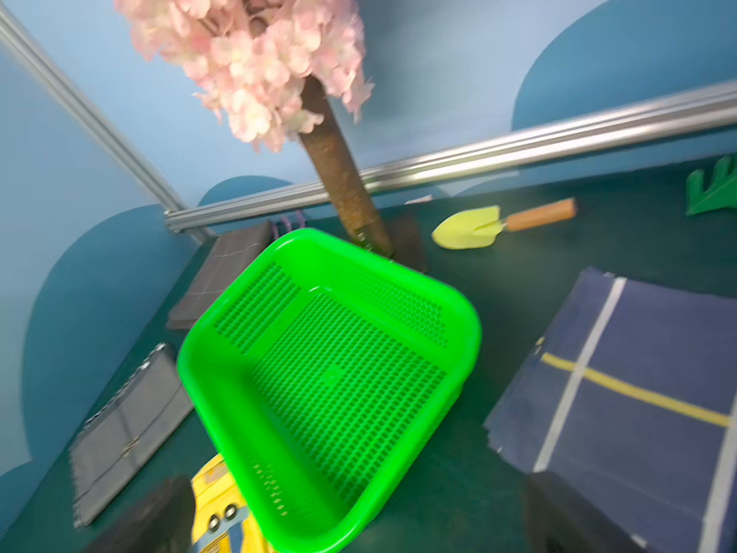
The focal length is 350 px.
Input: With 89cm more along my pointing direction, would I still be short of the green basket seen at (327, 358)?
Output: no
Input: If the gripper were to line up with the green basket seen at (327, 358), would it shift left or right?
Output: left
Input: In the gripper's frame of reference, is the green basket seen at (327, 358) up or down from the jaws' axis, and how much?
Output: down by 20.5cm
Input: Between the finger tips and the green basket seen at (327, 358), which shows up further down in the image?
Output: the finger tips
